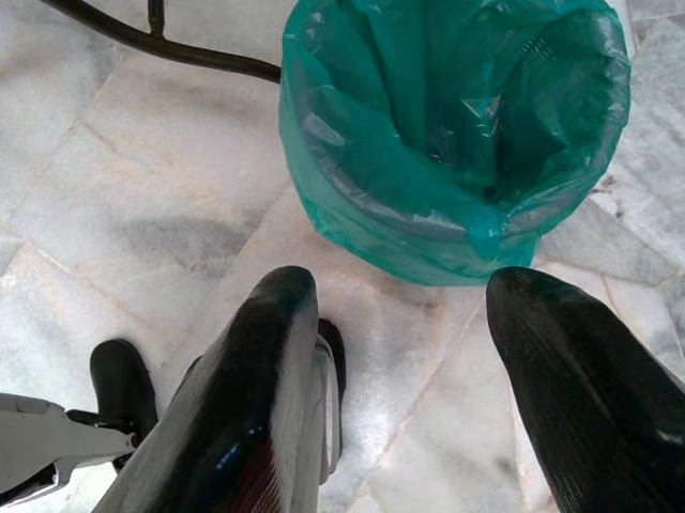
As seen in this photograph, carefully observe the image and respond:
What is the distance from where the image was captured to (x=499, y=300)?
0.095 m

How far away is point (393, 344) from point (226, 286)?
0.830ft

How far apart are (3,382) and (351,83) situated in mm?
642

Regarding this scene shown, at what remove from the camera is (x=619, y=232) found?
24.40 inches

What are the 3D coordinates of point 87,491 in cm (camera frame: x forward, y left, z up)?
(59.5, 35.4, -33.2)

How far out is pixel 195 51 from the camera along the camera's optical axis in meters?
0.529

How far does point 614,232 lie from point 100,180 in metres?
0.767

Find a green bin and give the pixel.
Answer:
(459, 129)

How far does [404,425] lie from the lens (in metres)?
0.594

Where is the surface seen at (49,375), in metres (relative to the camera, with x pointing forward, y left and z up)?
(0.612, 0.418, -0.176)

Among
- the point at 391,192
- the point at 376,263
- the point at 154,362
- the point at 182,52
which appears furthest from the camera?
the point at 154,362

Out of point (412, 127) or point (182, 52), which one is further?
point (182, 52)

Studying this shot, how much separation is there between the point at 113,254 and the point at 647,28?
88.3 centimetres

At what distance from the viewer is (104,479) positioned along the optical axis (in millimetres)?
595

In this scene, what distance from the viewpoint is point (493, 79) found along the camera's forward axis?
45.3cm

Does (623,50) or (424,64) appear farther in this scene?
(424,64)

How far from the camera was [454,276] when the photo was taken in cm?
38.1

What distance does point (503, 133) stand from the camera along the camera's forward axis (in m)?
0.490
